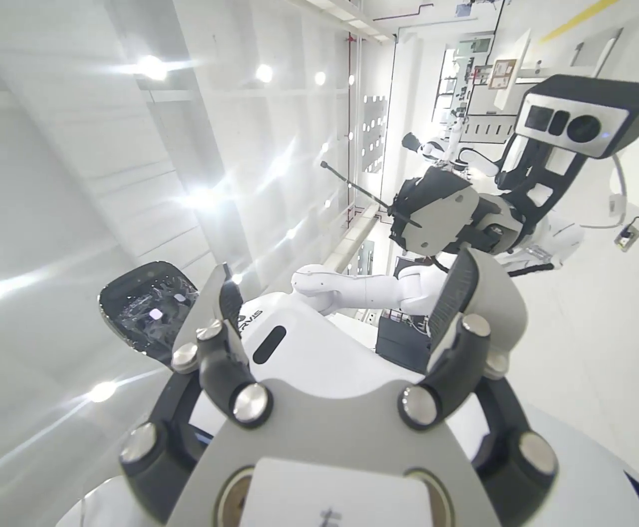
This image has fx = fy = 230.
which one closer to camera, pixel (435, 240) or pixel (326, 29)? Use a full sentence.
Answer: Of pixel (435, 240) and pixel (326, 29), the shallower in depth is pixel (435, 240).
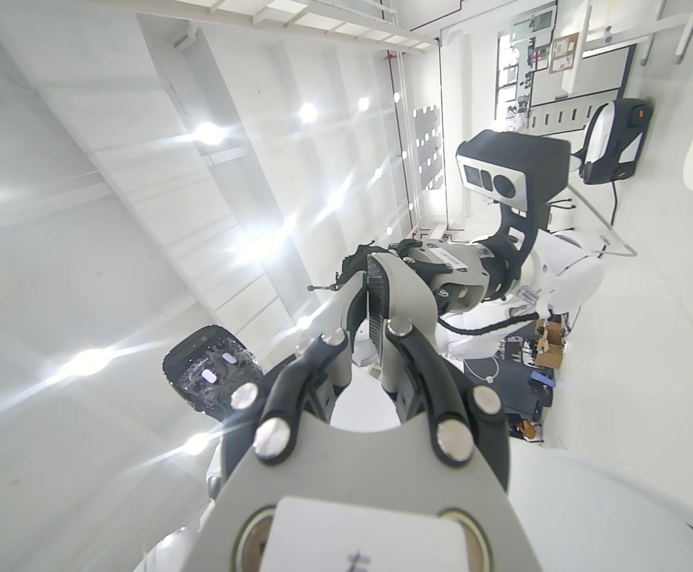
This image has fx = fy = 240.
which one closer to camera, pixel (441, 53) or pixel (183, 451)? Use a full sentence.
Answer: Of pixel (441, 53) and pixel (183, 451), the shallower in depth is pixel (183, 451).
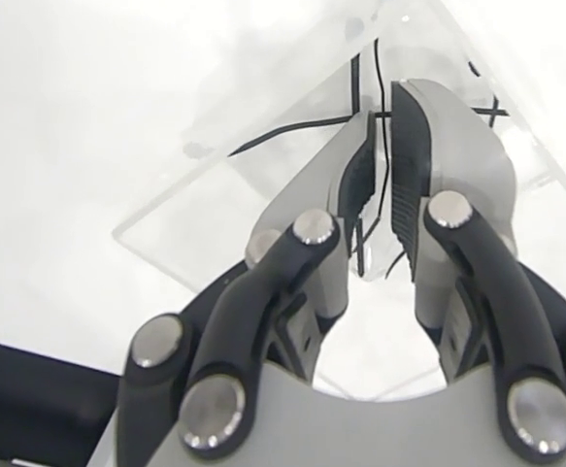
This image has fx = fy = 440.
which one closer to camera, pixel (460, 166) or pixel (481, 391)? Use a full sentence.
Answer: Of pixel (460, 166) and pixel (481, 391), the shallower in depth is pixel (481, 391).
